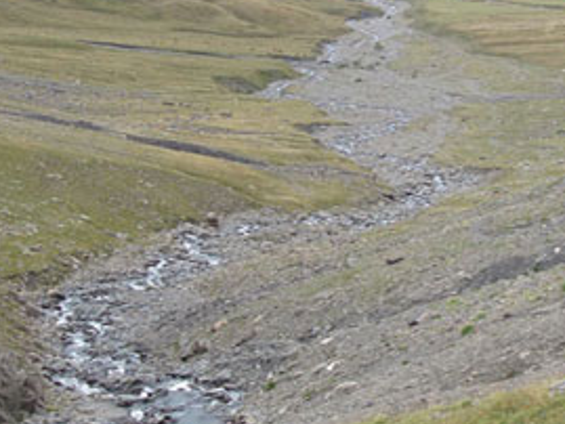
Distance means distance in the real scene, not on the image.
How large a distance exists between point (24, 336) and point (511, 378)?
2727 cm

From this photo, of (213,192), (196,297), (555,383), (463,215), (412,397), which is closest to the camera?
(555,383)

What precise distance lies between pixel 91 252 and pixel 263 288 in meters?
14.5

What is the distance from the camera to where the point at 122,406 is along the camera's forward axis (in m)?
42.0

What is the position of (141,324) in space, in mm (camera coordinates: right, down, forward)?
(-7843, 6232, 52861)

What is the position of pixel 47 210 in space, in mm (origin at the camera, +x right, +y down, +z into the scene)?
(-16790, -168, 67100)

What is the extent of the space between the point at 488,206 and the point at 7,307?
112 feet

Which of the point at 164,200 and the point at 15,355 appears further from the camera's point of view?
the point at 164,200

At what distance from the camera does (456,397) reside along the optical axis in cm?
2875

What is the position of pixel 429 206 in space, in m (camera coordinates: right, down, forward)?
(12.65, -0.47, 78.28)

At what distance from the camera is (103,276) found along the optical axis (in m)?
60.1

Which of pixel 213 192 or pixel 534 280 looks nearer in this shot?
pixel 534 280

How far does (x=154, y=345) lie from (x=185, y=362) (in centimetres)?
303

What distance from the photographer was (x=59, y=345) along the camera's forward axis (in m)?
49.0

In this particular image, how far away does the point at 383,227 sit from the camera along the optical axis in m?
68.5

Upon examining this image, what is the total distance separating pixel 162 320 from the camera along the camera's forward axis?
53024 mm

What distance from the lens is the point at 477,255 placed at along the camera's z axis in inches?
2032

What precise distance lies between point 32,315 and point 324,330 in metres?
16.5

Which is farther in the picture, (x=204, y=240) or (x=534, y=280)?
(x=204, y=240)

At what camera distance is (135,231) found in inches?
2720

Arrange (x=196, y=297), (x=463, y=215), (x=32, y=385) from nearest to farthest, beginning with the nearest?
(x=32, y=385) < (x=196, y=297) < (x=463, y=215)

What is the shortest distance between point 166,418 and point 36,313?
15367 millimetres

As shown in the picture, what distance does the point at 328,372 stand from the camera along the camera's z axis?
40591 millimetres
